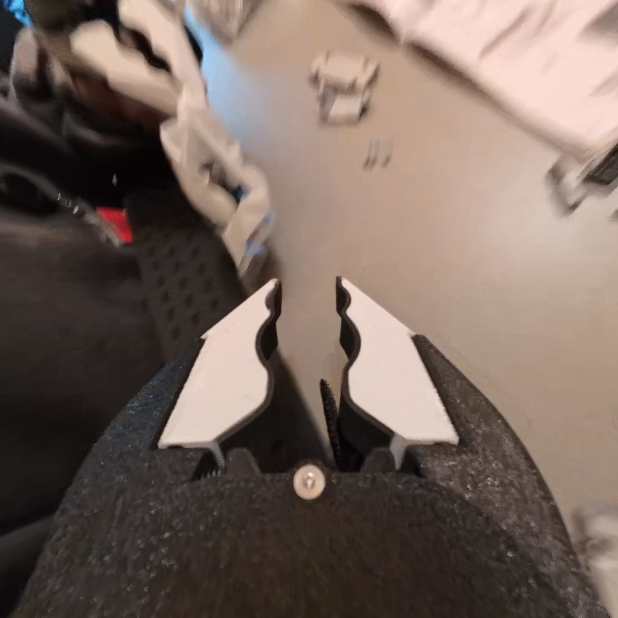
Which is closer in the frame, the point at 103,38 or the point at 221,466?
the point at 221,466

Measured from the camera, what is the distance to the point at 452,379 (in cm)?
7.7

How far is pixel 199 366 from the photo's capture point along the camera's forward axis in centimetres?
8.2

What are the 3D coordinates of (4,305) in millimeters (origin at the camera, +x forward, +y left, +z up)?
(198, 218, 2)

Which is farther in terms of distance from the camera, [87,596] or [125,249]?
[125,249]

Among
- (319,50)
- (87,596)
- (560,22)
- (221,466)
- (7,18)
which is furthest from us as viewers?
(7,18)

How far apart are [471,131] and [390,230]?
0.292 ft

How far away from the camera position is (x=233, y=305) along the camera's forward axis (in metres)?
0.233

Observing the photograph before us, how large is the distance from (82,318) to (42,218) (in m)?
0.119

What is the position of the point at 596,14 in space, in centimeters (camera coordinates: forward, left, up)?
(17.0, -18.3, 18.7)

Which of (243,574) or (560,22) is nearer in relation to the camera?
(243,574)

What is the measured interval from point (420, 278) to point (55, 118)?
39.4 centimetres

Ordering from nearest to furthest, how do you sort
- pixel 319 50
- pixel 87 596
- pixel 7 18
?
pixel 87 596, pixel 319 50, pixel 7 18

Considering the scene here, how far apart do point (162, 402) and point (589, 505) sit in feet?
0.646

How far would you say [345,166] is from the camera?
23.4 cm

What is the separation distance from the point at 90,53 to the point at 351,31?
23.0cm

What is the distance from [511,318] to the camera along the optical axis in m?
0.159

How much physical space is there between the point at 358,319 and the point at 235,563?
7.5cm

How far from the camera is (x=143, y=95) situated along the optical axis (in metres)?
0.177

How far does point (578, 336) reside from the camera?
0.474 feet

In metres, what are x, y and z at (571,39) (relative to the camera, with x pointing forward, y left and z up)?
(0.173, -0.170, 0.175)

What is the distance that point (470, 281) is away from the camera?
0.173 metres

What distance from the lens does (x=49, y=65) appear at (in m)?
0.244
